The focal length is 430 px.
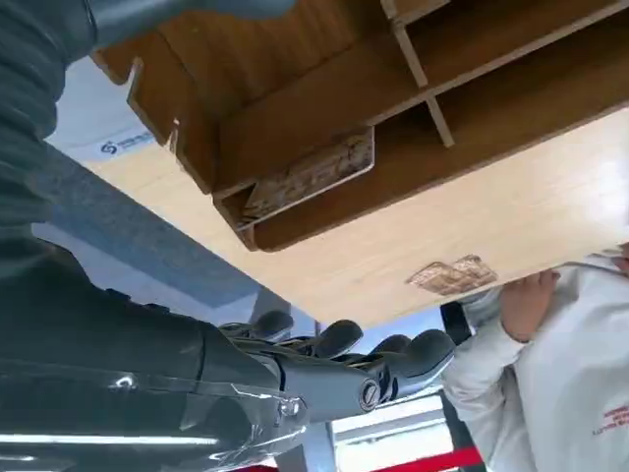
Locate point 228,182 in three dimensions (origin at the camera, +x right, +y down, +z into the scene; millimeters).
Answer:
(-38, -24, 193)

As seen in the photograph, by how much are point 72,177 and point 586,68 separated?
60.43 inches

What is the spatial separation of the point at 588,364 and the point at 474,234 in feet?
1.809

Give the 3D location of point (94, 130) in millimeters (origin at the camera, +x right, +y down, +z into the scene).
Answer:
(-136, -65, 270)

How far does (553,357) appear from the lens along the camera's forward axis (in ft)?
2.713

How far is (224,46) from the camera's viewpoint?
0.672 ft

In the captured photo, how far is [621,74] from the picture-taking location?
150 mm

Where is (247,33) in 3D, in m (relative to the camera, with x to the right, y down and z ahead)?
(-0.031, -0.094, 0.199)

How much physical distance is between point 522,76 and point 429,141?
46 millimetres

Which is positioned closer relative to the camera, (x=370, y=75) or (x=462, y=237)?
(x=370, y=75)

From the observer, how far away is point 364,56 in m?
0.193

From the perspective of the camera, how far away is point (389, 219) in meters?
0.427

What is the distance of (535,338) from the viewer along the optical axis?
2.772 ft

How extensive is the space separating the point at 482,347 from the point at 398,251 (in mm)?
500

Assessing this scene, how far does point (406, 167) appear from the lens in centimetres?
17.9

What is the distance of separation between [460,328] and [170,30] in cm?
92.8

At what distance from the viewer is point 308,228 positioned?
19.1cm

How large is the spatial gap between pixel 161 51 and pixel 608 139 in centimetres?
36.2

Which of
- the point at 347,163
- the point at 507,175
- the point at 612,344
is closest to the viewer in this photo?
the point at 347,163

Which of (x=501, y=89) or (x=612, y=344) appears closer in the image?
(x=501, y=89)

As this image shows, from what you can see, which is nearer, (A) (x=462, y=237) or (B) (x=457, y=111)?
(B) (x=457, y=111)

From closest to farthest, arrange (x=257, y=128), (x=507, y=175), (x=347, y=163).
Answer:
1. (x=347, y=163)
2. (x=257, y=128)
3. (x=507, y=175)

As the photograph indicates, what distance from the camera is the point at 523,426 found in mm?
878
